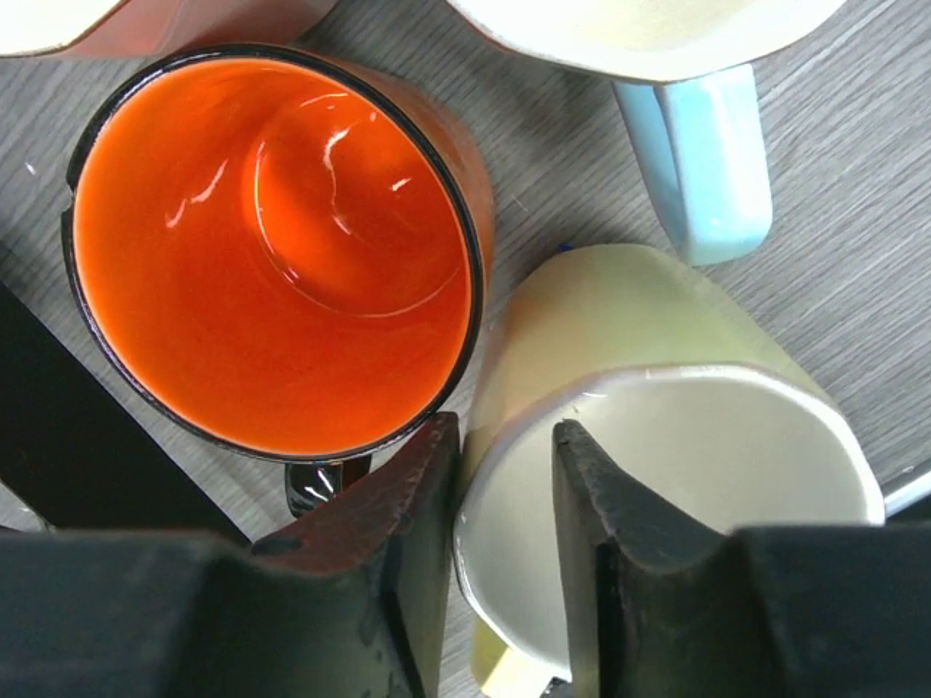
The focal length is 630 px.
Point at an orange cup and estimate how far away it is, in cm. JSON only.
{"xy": [277, 224], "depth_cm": 19.8}
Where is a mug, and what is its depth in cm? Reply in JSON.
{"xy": [629, 352], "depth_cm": 11.1}
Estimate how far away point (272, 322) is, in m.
0.185
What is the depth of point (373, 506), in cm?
9.2
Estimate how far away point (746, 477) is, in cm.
12.3
